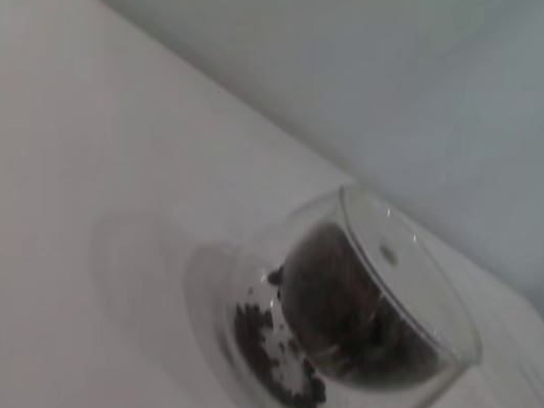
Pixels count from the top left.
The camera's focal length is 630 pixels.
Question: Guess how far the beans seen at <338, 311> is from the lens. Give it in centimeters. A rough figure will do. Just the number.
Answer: 24

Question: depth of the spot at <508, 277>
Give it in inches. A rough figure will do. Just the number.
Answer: 34

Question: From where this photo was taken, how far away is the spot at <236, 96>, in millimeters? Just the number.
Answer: 525

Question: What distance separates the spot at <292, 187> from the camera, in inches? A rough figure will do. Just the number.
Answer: 18

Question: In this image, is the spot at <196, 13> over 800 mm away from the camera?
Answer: No.

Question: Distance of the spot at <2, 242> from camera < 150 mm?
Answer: No.

